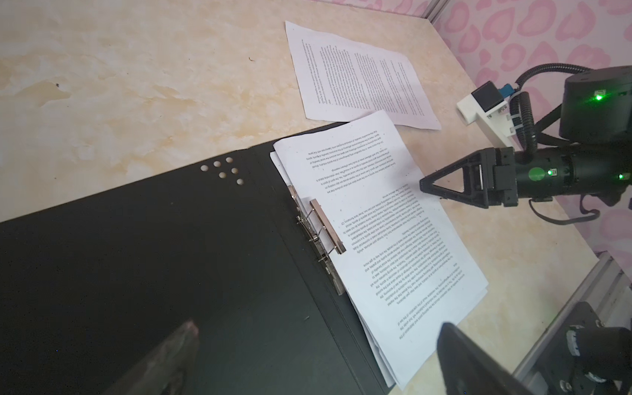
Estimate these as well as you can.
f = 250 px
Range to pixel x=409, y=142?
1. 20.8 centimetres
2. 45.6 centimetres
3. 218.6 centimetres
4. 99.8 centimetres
2
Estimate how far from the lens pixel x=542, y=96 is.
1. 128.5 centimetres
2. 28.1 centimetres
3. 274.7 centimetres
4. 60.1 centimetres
4
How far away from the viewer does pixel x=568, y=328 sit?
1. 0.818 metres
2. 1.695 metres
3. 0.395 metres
3
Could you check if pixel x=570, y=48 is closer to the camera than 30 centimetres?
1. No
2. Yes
1
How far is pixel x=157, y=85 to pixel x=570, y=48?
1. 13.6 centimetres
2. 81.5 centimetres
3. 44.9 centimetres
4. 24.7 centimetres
2
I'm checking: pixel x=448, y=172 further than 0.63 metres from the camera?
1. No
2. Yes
1
